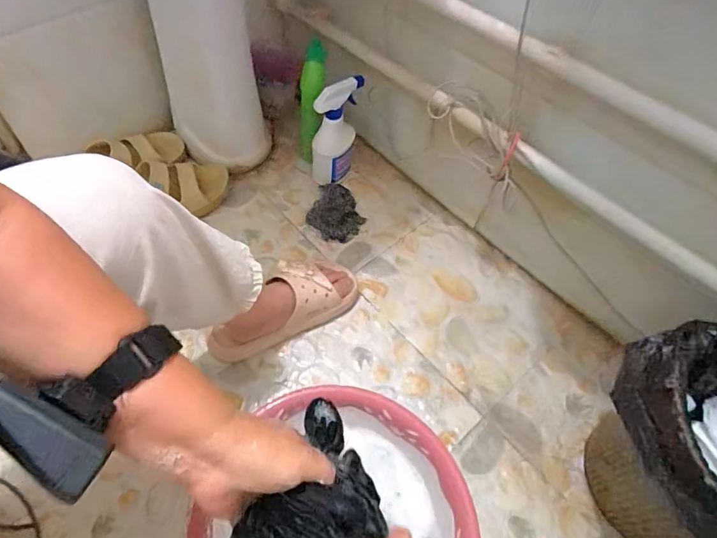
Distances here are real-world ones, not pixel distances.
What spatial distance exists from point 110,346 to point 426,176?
68.9 cm

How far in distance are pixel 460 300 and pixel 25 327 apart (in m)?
0.654

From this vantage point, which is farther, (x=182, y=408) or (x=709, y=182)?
(x=709, y=182)

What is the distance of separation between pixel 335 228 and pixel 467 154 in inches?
10.49

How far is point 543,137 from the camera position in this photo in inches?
26.98

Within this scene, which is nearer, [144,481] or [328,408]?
[328,408]

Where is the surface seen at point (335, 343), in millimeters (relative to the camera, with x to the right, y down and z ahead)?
(-39, 117, 731)

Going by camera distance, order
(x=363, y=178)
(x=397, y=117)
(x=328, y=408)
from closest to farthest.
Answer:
(x=328, y=408)
(x=397, y=117)
(x=363, y=178)

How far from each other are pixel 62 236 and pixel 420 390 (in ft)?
1.826

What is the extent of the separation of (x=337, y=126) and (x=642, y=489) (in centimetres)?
65.4

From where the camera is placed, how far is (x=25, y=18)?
0.607 m

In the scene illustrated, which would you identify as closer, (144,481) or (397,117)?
(144,481)

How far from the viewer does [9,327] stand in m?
0.236

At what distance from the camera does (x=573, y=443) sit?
0.684 metres

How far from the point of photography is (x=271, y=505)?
0.996 ft

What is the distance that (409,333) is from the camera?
2.464 feet

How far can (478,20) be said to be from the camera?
1.884ft

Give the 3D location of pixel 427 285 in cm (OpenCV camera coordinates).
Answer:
(11.6, 2.7, 79.5)

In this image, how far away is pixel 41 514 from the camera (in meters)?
0.567

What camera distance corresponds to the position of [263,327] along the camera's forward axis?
0.678 metres

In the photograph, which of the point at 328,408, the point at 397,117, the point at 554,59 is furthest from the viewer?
the point at 397,117

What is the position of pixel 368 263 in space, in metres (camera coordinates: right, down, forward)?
(0.015, -0.012, 0.810)

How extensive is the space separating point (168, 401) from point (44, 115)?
66.3cm
